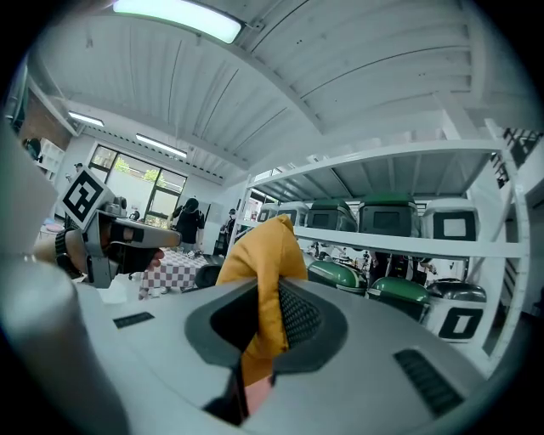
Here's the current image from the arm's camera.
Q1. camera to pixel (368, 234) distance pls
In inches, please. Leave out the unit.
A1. 18.0

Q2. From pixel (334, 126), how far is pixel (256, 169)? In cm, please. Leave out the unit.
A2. 191.4

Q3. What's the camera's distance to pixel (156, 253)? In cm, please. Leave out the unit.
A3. 16.2

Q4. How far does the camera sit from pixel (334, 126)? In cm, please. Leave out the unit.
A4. 138.3

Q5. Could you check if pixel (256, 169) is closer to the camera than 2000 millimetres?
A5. no

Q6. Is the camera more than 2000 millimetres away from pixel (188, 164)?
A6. yes

